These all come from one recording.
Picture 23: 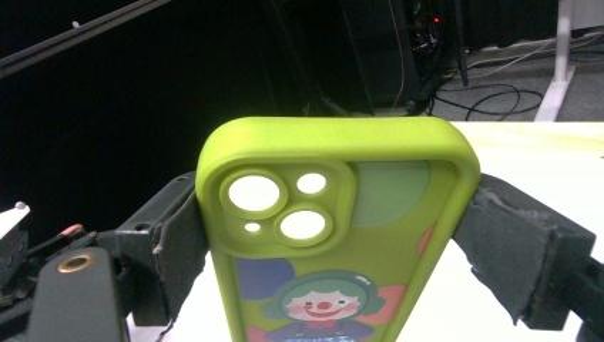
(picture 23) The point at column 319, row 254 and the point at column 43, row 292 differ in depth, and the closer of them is the point at column 43, row 292.
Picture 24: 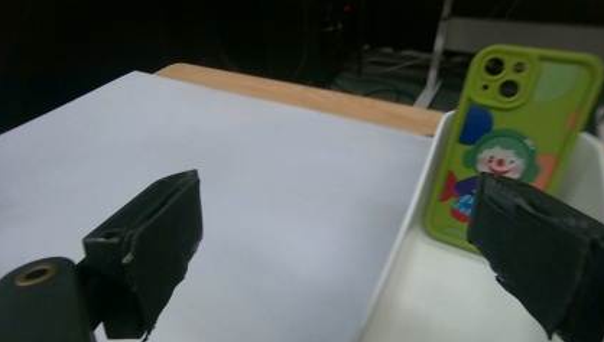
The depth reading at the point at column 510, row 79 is 21.3 centimetres.
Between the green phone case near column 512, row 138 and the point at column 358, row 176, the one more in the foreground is the green phone case near column 512, row 138.
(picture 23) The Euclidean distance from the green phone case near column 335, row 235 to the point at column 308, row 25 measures 158.6 centimetres.
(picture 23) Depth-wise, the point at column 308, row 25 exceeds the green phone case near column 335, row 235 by 141.1 centimetres.
